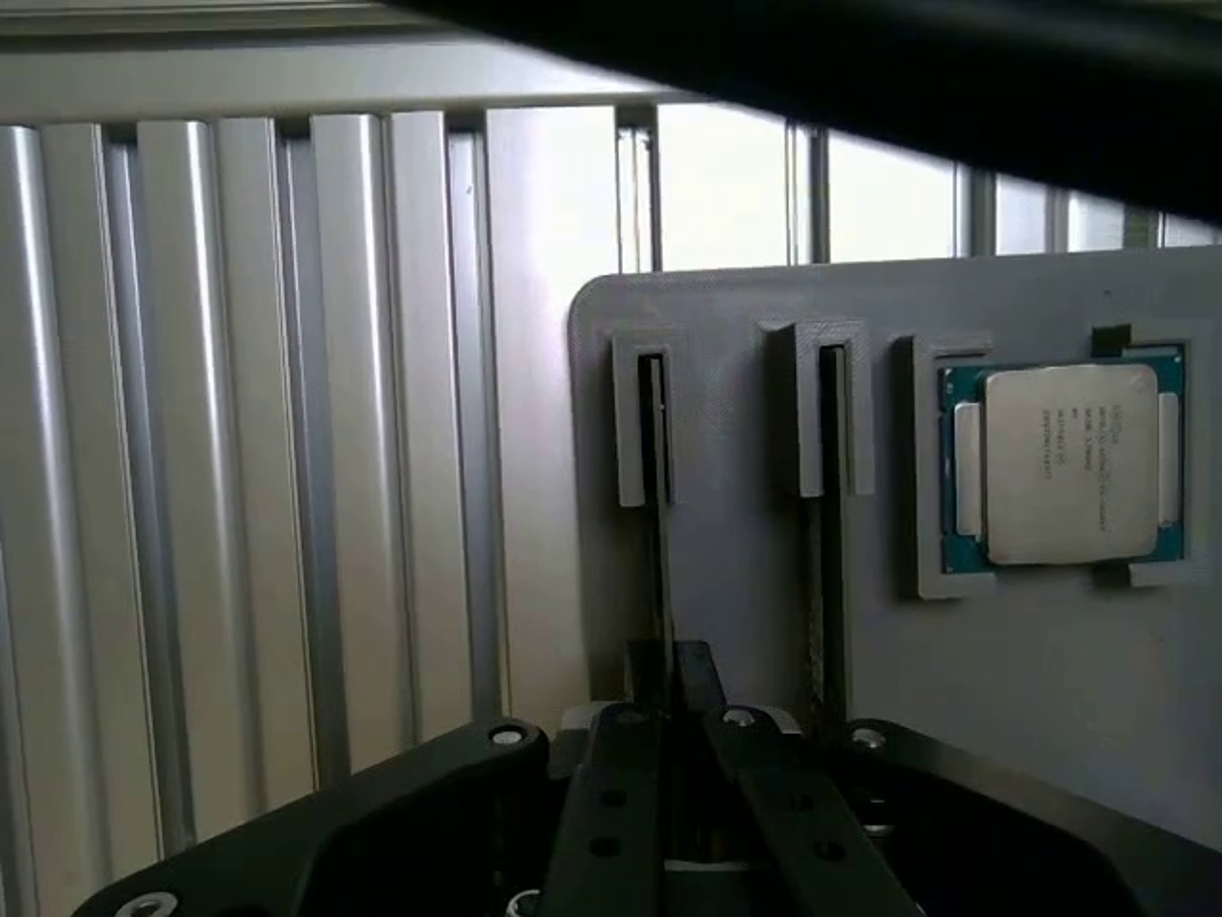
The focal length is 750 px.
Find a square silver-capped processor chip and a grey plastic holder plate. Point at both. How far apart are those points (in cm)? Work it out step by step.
Square silver-capped processor chip: pixel (1072, 430), depth: about 15.8 cm
Grey plastic holder plate: pixel (1075, 677), depth: about 17.7 cm
Difference across the image: about 5.9 cm
Depth difference = 17.7 - 15.8 = 1.9 cm
Straight-line distance = sqrt(difference across the image^2 + depth difference^2) = sqrt(5.9^2 + 1.9^2) = 6.2 cm
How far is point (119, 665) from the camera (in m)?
0.18
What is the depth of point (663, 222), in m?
0.17
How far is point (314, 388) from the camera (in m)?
0.18
